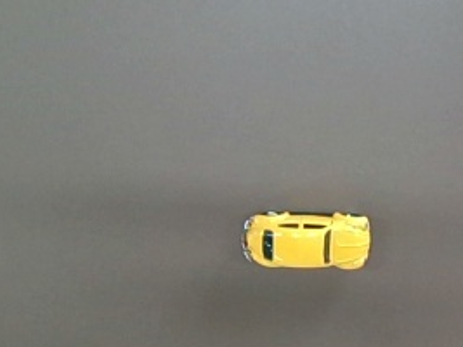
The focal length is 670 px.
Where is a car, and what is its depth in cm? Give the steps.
Pixel: (307, 242)
Endpoints: (243, 238), (370, 241)
Size in pixels = √((370 − 243)² + (241 − 238)²) = 127 px
True size ≈ 10.8 cm
Distance = focal length × true size ÷ size in pixels = 670 × 10.8 ÷ 127 = 57.0 cm
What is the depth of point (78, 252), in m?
0.593
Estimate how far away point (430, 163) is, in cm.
58.7
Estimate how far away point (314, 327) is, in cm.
61.2
